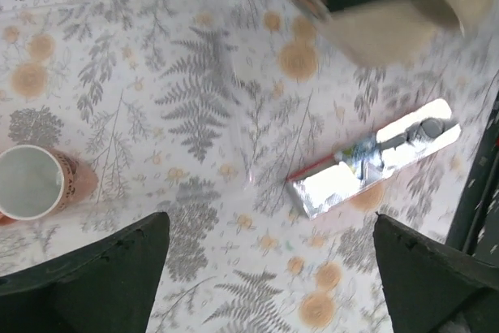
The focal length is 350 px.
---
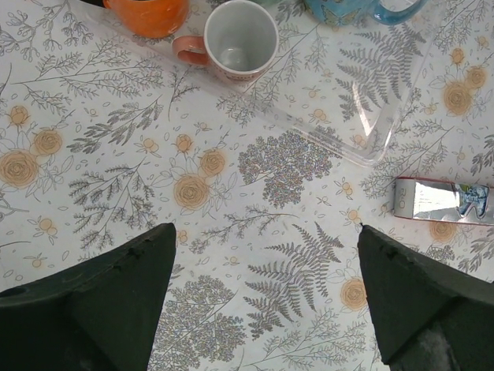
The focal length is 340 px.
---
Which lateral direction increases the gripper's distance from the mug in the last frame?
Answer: right
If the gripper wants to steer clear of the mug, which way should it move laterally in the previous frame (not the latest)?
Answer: right
